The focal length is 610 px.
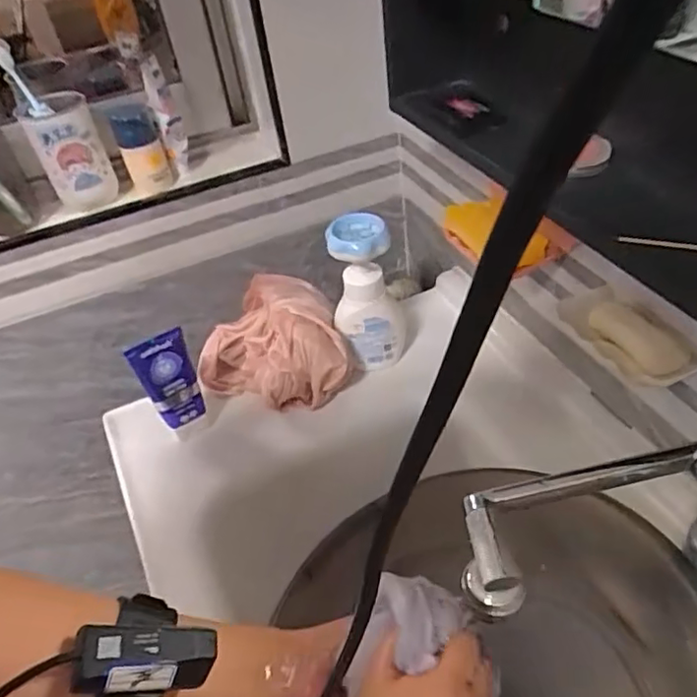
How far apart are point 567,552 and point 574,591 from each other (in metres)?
0.04

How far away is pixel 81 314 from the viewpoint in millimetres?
845

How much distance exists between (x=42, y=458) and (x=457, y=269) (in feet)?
2.29

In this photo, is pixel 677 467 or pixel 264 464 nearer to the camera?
pixel 677 467

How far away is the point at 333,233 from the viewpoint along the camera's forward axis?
0.67 m

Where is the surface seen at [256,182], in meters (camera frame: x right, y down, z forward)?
(-0.121, -0.221, 0.863)

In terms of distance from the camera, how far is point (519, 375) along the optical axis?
2.399 feet

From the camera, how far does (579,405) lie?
2.185 ft

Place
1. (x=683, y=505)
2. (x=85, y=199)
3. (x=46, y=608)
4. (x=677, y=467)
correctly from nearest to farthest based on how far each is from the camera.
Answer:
(x=46, y=608) → (x=677, y=467) → (x=683, y=505) → (x=85, y=199)

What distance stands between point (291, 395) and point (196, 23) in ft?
1.69

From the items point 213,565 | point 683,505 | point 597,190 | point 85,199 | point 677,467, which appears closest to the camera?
point 677,467

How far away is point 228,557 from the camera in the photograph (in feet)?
2.22

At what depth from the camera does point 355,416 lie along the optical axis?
0.71 m

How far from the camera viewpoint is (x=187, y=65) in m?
0.91

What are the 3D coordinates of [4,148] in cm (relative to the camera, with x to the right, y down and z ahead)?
(-39.7, -22.9, 76.8)

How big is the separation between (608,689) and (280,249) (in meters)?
0.72

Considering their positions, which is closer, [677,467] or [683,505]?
[677,467]

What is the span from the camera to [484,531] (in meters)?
0.43

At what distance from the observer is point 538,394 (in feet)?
2.29

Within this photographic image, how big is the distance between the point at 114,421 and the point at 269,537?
230 millimetres

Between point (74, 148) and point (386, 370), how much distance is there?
1.433 ft

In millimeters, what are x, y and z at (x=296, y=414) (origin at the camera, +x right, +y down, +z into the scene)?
(-58, 81, 713)

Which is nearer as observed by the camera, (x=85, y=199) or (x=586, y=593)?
(x=586, y=593)
